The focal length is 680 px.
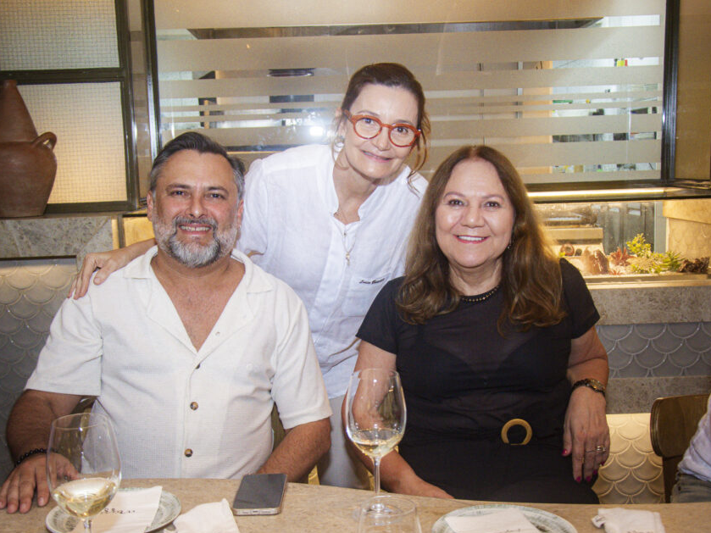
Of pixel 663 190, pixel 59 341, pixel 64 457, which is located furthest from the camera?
pixel 663 190

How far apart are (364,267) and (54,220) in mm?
1472

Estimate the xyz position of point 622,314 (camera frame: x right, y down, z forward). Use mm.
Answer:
(1218, 220, 3148)

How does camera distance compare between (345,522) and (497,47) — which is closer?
(345,522)

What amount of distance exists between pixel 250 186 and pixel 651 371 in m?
2.09

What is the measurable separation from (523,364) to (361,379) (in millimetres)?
804

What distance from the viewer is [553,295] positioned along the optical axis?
77.0 inches

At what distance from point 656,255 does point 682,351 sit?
1.58ft

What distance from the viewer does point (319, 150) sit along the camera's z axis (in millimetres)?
2383

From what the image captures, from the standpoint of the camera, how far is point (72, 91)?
10.4 feet

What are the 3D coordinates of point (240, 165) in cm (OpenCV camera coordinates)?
(-35, -31, 205)

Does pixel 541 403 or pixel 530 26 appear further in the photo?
pixel 530 26

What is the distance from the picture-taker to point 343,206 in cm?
234

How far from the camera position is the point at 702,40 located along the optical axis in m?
3.59

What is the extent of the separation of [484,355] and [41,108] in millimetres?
2480

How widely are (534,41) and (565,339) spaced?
2230mm

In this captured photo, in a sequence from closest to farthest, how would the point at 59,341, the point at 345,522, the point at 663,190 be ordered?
the point at 345,522, the point at 59,341, the point at 663,190

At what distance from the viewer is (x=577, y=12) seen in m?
3.66

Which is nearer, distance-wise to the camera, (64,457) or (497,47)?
(64,457)

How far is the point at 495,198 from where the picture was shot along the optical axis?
198 centimetres

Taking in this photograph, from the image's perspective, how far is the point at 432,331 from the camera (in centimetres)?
194

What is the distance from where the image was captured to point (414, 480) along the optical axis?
5.53ft

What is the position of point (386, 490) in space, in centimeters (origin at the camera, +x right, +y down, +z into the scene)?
(8, 59, 180)
